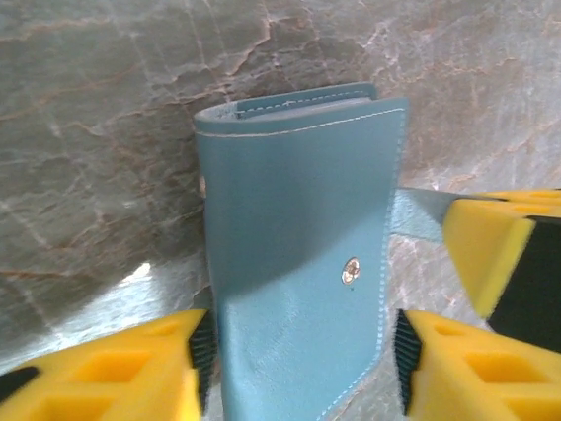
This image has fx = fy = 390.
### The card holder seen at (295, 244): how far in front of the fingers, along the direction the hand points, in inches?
0.6

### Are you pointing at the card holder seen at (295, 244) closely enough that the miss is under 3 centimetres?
Yep

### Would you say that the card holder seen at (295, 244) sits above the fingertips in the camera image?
Yep

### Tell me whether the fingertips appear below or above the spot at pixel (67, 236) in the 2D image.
Below

